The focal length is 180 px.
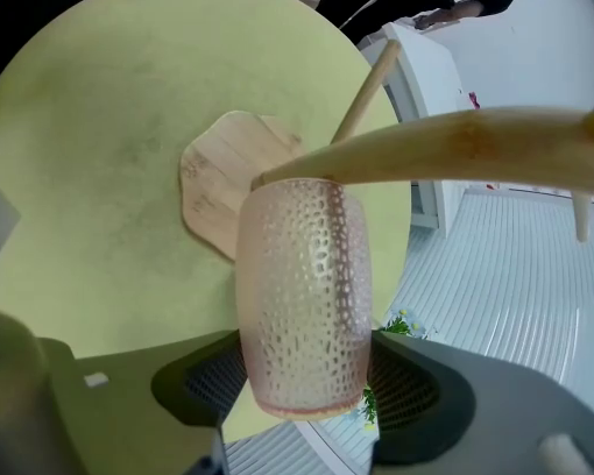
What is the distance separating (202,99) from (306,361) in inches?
8.56

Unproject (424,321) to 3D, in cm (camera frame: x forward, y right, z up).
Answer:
(37.2, 33.9, -22.5)

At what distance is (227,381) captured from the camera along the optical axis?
0.211 ft

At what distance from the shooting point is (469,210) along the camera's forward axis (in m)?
0.541

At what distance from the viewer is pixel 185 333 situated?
0.545ft

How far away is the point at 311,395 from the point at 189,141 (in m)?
0.204

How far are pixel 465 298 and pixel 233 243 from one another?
1.886 feet

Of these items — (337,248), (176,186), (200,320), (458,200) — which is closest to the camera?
(337,248)

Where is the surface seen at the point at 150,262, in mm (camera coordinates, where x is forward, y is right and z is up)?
(140, -138, -22)

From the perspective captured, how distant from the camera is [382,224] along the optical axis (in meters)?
0.319

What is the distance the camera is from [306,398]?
2.33 inches

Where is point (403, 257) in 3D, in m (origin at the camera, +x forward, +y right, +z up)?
(0.403, 0.273, -0.051)

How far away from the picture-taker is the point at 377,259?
335 millimetres

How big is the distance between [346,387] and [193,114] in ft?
0.750

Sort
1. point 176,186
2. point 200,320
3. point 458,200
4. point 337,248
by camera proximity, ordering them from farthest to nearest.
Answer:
point 458,200
point 200,320
point 176,186
point 337,248

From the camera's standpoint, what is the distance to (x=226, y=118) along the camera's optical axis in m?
0.142

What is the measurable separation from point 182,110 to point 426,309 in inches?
24.54

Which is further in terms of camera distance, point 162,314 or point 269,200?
point 162,314

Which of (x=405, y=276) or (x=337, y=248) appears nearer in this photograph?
(x=337, y=248)

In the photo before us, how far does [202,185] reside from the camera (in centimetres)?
14.6

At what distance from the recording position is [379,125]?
0.862 feet

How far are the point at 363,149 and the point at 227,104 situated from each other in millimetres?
154
